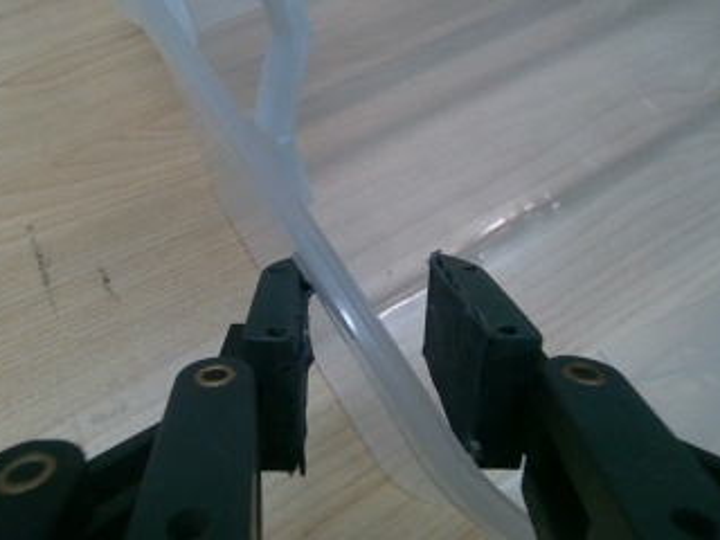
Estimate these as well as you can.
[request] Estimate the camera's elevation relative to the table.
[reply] The camera is 17.8 cm above the table.
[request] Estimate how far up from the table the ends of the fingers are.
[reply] The fingertips are 7.1 cm off the table.
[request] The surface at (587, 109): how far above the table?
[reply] Measured up from the table, the surface at (587, 109) is at 0.0 cm.
